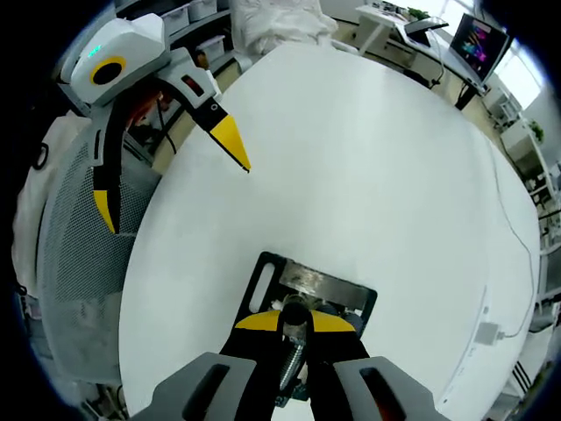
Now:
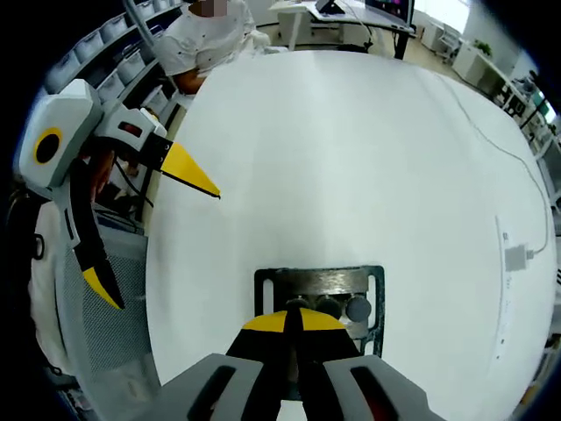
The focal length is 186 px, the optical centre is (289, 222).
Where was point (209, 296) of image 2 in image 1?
[203, 259]
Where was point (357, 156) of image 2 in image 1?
[391, 183]
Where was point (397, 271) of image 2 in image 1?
[386, 302]
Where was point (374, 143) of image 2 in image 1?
[410, 178]
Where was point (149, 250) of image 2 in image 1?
[158, 190]
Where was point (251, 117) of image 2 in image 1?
[307, 104]
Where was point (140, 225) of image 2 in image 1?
[150, 159]
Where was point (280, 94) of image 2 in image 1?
[341, 94]
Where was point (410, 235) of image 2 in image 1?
[409, 274]
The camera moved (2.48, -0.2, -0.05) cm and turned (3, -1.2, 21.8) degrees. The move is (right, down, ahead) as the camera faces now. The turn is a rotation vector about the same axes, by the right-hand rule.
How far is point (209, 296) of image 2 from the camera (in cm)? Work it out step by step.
Match in image 1: (203, 259)
Lens distortion: too large to triangulate
Estimated depth ≈ 19.2 cm
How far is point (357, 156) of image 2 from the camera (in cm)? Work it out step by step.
Match in image 1: (391, 183)
Lens distortion: too large to triangulate
Estimated depth ≈ 21.8 cm
